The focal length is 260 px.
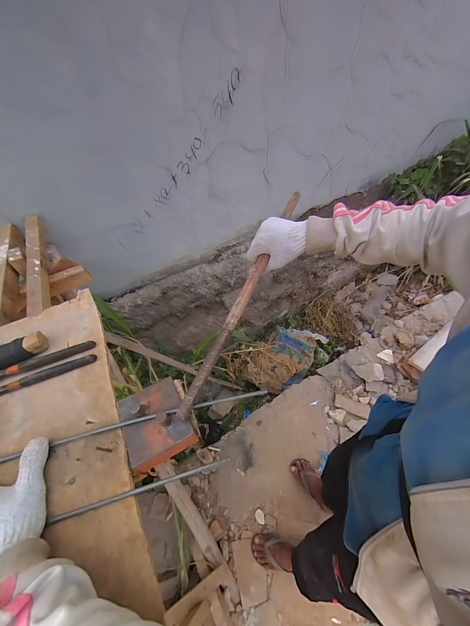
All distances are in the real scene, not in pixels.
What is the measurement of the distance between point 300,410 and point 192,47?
1.44m

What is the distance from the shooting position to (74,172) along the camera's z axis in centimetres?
83.2

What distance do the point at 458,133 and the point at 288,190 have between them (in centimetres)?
143.7

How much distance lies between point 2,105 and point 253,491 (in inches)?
61.75

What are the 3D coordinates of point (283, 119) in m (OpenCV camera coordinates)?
(0.192, -0.769, 1.014)

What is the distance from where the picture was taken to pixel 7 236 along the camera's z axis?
2.528 feet

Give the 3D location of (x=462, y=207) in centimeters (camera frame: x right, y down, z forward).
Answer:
(30.5, -14.2, 34.2)

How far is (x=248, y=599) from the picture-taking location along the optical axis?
935mm

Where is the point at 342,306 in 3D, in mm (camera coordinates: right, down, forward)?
(883, -50, 2100)

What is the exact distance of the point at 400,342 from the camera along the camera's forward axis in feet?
4.75

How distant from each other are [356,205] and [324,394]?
1.25 m

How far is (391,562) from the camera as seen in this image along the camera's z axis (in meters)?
0.34

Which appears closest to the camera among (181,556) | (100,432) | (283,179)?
(100,432)

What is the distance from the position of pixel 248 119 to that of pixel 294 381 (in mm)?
1468

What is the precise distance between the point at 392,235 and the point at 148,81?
81.0cm

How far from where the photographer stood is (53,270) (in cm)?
75.1

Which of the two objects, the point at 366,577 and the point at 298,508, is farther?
the point at 298,508

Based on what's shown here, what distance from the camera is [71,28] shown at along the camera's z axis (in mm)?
609

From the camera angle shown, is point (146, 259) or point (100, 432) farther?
point (146, 259)

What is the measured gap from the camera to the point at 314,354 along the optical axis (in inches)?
74.04

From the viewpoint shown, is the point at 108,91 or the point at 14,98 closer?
the point at 14,98

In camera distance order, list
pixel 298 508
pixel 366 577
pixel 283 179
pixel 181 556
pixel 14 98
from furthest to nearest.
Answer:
pixel 283 179 > pixel 298 508 > pixel 181 556 > pixel 14 98 > pixel 366 577

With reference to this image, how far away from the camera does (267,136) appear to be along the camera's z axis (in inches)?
43.86
